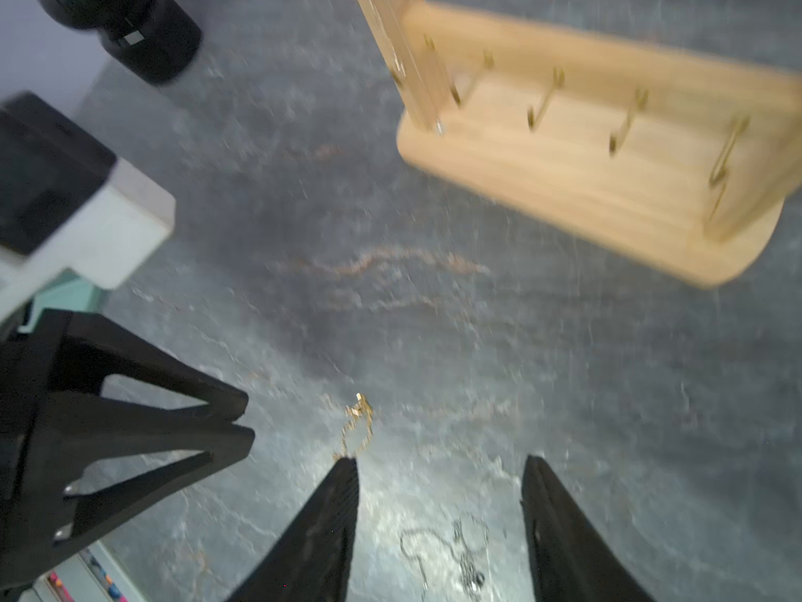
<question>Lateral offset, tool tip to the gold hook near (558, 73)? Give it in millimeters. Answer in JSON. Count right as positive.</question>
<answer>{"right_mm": 56}</answer>
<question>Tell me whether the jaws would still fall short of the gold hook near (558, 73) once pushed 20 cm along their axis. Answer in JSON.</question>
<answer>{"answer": false}</answer>
